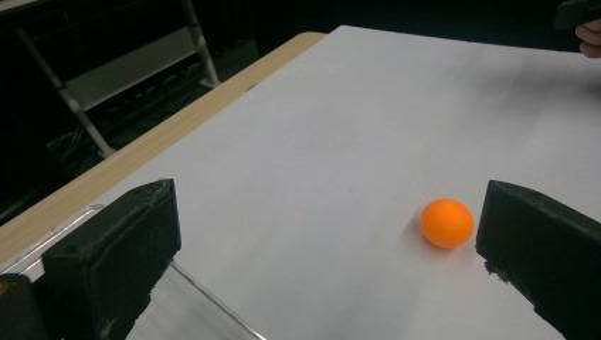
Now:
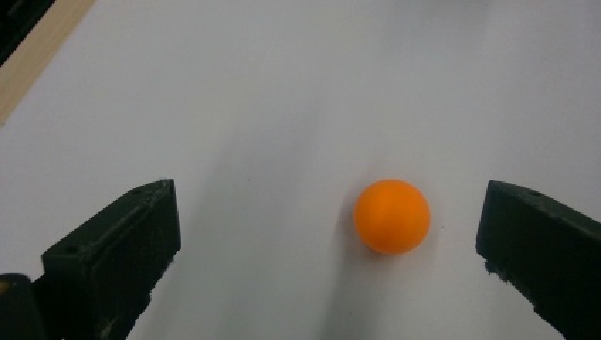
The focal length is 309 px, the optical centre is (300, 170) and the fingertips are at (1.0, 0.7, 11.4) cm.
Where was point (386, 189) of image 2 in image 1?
[442, 203]
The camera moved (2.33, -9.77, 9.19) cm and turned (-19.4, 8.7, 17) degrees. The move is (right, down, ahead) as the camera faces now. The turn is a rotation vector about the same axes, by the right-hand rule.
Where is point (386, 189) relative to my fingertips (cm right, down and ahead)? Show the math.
Same point in image 1: (442, 203)
Lens distortion: small
Corrected for the turn = (442, 203) rotated by (19.4, -8.7, -17) degrees = (381, 63)
Shift in y = 63 − 189 = -126 px
Pixels from centre = 63 − 170 = -107 px
Depth = (focal length × move down − pixels from centre × move ahead) / shift = (309 × (-9.77) − (-107) × 9.19) / (-126) = (-3018.93 − (-983.33)) / (-126) = -2035.6 / (-126) = 16.2 cm
Right of the camera = (x − centre x) × depth / focal length = (386 − 300) × 16.2 / 309 = 4.5 cm
Down from the camera = (y − centre y) × depth / focal length = (189 − 170) × 16.2 / 309 = 1.0 cm
From the fingertips = (right, down, depth) − fingertips = (4.5, 1.0, 16.2) − (1.0, 0.7, 11.4) = (3.5, 0.3, 4.8) cm
Would closing now pinch that exact spot? no
